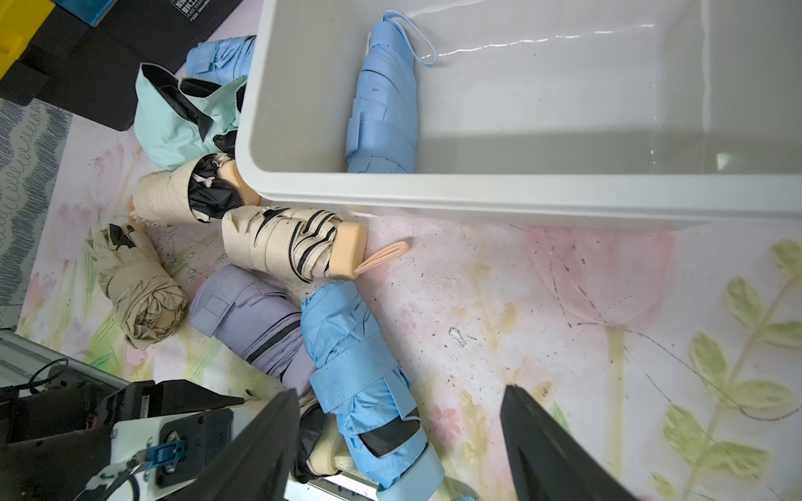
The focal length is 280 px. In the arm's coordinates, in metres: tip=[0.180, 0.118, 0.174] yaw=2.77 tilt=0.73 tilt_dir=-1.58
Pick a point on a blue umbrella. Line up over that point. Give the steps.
Blue umbrella: pixel (382, 124)
Going straight down, the gripper lands at: (455, 346)
Gap right in the image ~ -0.046 m
Gap up in the image ~ 0.171 m
Image right, in the arm's axes = (cos(yaw), sin(yaw)) = (cos(2.77), sin(2.77)) = (-0.932, 0.363)
Image up, in the arm's axes = (-sin(yaw), cos(yaw)) = (-0.363, -0.932)
Move = gap right * image right + gap up * image up = -0.046 * (-0.932, 0.363) + 0.171 * (-0.363, -0.932) = (-0.019, -0.176) m
New position = tip + move = (0.180, 0.118) + (-0.019, -0.176) = (0.161, -0.058) m
Length of the move = sqrt((-0.019)**2 + (-0.176)**2) = 0.177 m
Lined up to begin with (within 0.02 m)? 0.177 >= 0.02, so no
